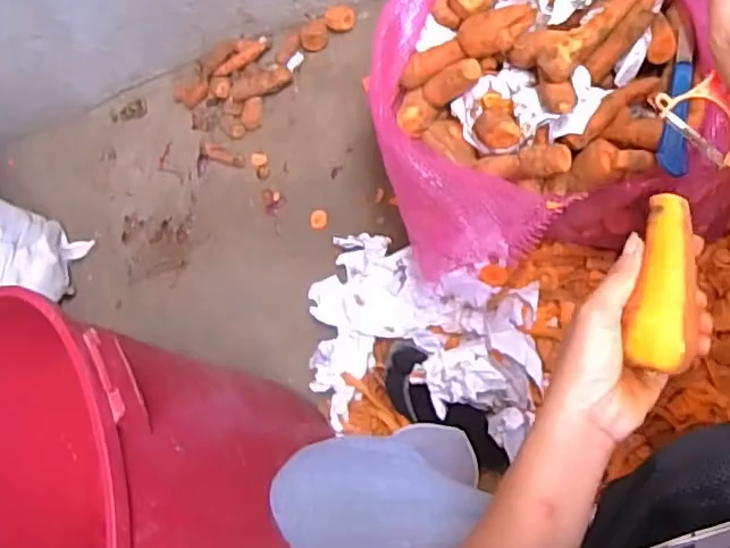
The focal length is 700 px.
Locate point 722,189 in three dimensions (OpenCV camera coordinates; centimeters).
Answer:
(44.7, -10.7, 79.0)

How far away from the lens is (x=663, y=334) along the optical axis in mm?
367

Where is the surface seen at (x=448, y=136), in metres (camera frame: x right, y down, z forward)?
(0.097, -0.164, 0.823)

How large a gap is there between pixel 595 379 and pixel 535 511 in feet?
0.278

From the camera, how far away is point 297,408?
3.500 ft

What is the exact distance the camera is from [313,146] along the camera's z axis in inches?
49.58

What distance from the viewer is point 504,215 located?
0.706 meters

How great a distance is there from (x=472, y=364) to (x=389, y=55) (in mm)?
402

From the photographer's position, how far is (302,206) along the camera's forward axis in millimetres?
1238

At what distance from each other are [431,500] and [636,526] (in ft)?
0.612

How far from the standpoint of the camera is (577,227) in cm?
81.9

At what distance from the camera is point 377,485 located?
0.559 meters

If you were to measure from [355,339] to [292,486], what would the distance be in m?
0.518

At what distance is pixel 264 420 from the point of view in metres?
0.960

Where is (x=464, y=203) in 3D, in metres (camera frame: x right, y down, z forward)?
(0.101, -0.072, 0.702)

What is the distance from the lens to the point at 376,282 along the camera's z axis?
3.514ft
